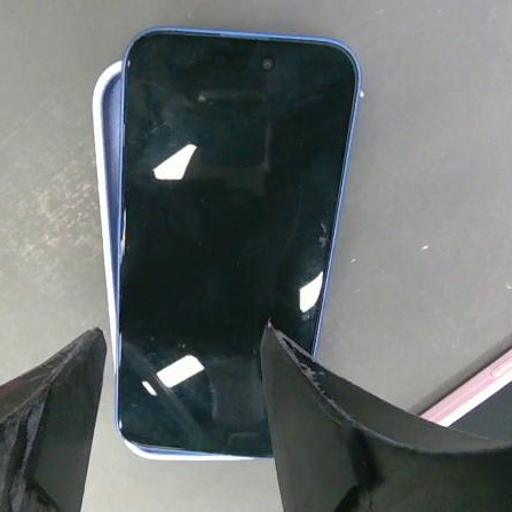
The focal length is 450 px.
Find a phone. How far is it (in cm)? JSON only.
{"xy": [236, 123], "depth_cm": 13.5}
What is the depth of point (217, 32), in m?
0.128
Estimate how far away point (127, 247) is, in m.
0.148
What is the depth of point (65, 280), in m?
0.173
